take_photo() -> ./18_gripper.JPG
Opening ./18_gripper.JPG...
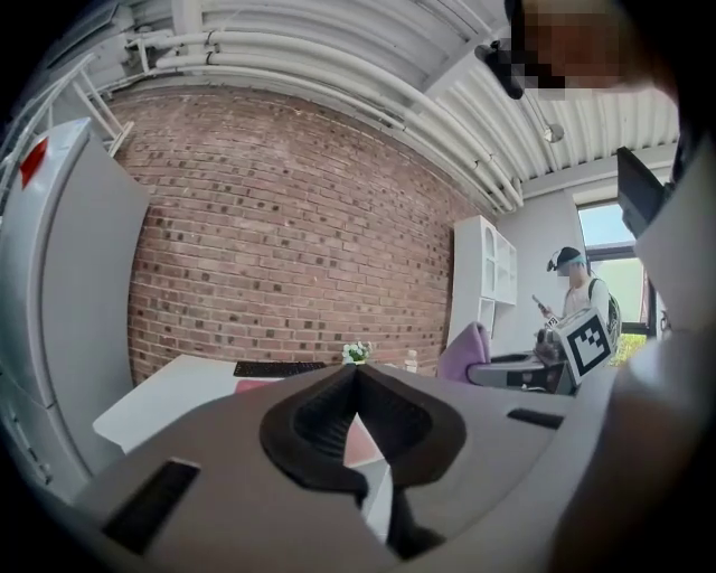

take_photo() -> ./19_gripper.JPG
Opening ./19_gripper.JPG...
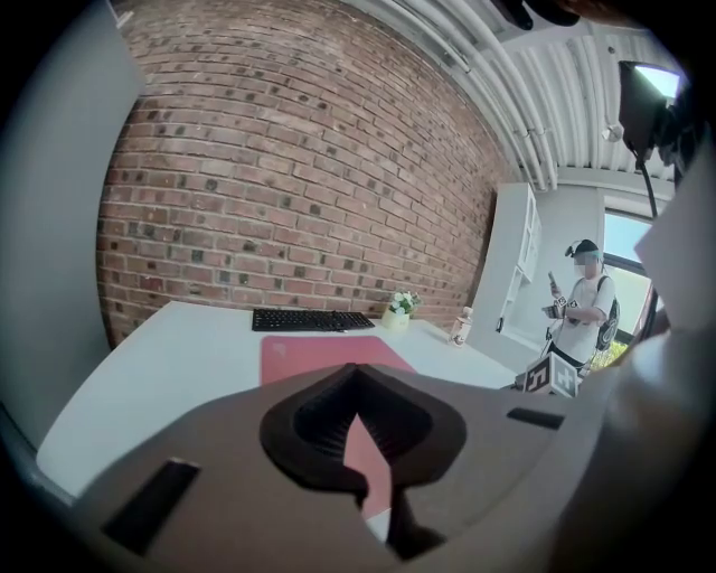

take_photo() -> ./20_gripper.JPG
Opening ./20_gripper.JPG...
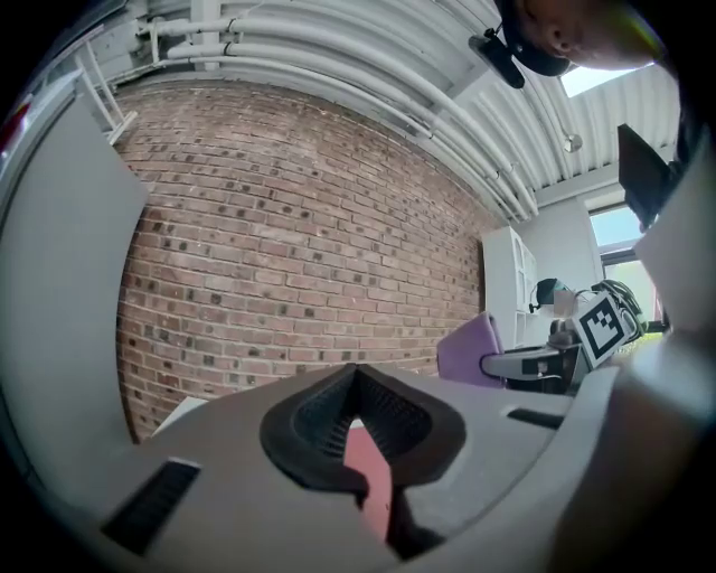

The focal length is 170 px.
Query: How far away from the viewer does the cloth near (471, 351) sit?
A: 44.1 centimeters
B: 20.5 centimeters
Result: B
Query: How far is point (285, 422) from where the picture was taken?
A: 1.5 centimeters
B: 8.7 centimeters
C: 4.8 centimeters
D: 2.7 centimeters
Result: C
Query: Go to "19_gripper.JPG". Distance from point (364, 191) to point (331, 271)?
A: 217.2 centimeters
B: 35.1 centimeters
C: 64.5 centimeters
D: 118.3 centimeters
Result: B
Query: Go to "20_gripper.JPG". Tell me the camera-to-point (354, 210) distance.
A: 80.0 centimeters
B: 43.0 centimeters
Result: A
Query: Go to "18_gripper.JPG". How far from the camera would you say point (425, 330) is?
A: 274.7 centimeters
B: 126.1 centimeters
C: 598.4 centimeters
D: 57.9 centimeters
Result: B
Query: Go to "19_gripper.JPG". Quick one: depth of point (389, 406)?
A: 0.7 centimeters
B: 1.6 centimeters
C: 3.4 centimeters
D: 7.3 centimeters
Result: D
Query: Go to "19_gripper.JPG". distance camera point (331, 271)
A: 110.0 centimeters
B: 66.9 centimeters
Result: B
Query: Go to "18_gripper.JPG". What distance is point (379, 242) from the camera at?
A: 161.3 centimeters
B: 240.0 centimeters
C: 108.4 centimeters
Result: C
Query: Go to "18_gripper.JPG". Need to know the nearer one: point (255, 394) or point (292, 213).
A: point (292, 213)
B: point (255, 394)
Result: B
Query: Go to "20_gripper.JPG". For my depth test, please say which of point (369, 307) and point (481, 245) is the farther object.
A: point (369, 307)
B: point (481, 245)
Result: B
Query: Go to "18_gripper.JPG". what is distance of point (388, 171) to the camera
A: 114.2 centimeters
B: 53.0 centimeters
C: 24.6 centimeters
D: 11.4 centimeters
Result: A
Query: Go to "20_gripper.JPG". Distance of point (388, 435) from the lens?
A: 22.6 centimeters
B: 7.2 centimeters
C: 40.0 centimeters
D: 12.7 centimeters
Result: B
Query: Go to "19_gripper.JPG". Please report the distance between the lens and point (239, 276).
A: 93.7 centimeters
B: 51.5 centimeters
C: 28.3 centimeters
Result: B
